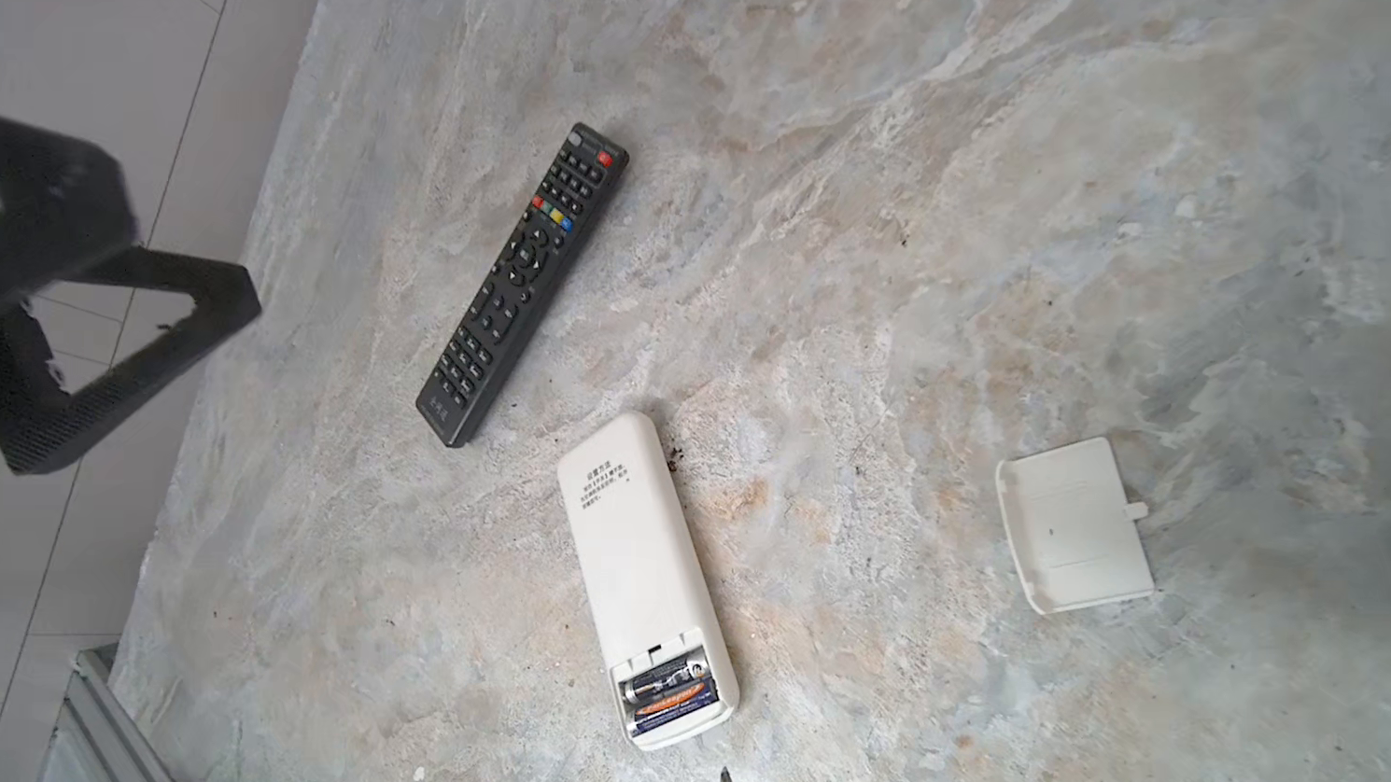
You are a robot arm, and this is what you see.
Which has the lower depth value, the black remote seen at (573, 195) or the white remote seen at (667, 662)? The white remote, by the look of it.
Need the black remote seen at (573, 195)'s length. [cm] Roughly 17.4 centimeters at its longest.
how long is the thing, the white remote seen at (667, 662)
[cm] 13.0 centimeters end to end.
